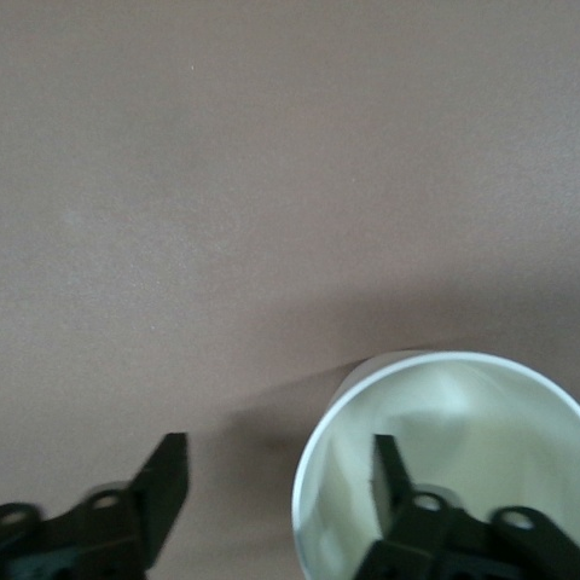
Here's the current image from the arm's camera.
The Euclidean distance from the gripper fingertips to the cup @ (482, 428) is 8 cm.
